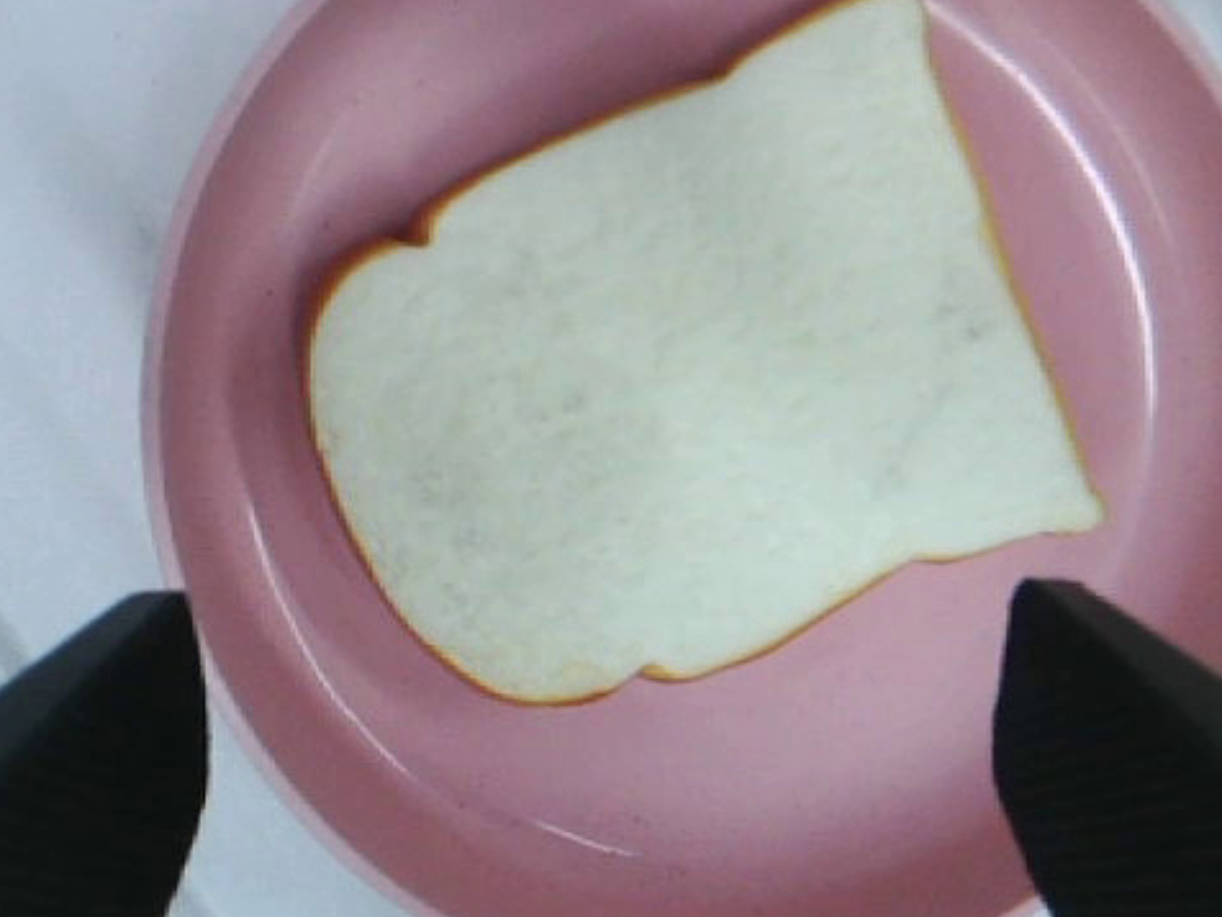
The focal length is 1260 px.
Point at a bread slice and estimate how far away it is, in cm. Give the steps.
Pixel: (697, 371)
Endpoints: (340, 501), (995, 252)
Size in pixels = √((995 − 340)² + (501 − 252)²) = 701 px
Physical size ≈ 12.4 cm
Distance from the camera = focal length × physical size ÷ size in pixels = 1260 × 12.4 ÷ 701 = 22.3 cm
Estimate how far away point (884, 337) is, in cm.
22.4
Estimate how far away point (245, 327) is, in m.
0.227
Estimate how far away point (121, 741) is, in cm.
10.1
